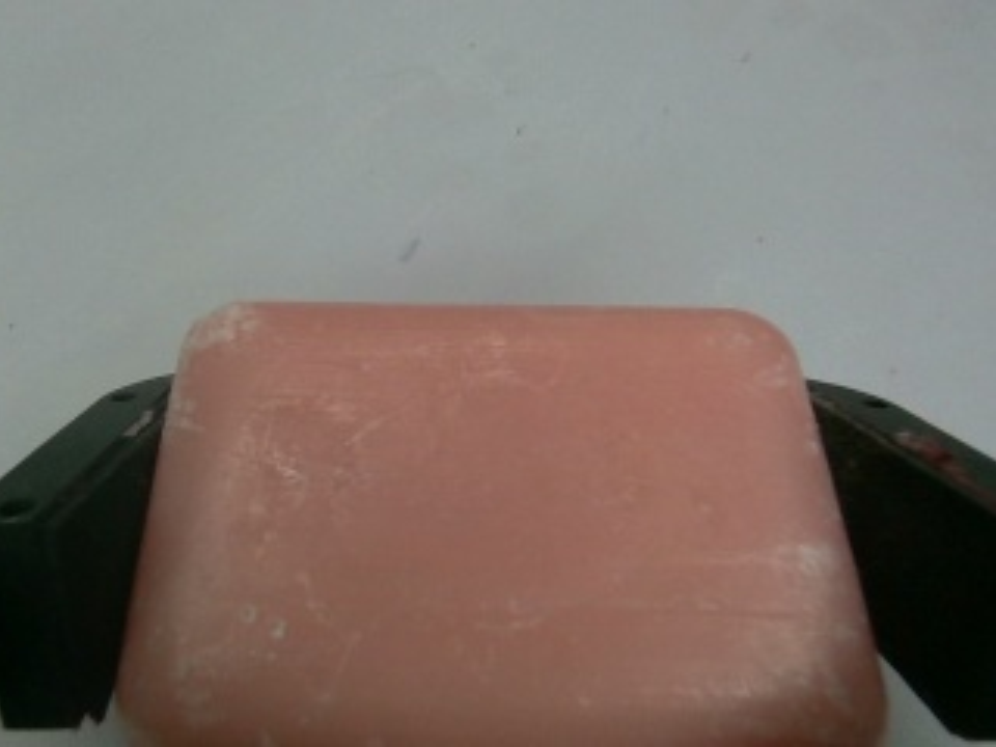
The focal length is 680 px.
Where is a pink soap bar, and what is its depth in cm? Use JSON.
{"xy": [496, 546], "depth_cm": 6.3}
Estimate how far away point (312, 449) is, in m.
0.067
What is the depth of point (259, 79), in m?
0.140
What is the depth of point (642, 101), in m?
0.138
